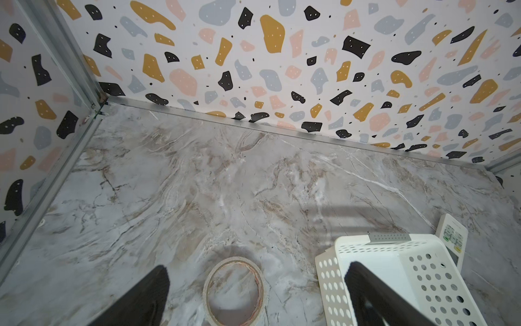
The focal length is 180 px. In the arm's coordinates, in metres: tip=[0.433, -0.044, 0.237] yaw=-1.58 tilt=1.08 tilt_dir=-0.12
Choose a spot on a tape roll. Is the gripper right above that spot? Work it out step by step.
Tape roll: pixel (257, 316)
Spot straight below the gripper: (224, 295)
Offset right in the picture ≈ 0.046 m
Offset up in the picture ≈ -0.023 m
Picture right, in the arm's axes = (cos(yaw), sin(yaw)) = (cos(-1.58), sin(-1.58)) = (-0.009, -1.000)
Picture up, in the arm's axes = (-sin(yaw), cos(yaw)) = (1.000, -0.009)
Move = offset right × picture right + offset up × picture up = 0.046 × (-0.009, -1.000) + (-0.023) × (1.000, -0.009) = (-0.023, -0.046) m
New position = tip + move = (0.433, -0.044) + (-0.023, -0.046) = (0.410, -0.090) m
Distance to move = √((-0.023)² + (-0.046)²) = 0.051 m
Lined up (within 0.02 m)? 0.051 ≥ 0.02, so no
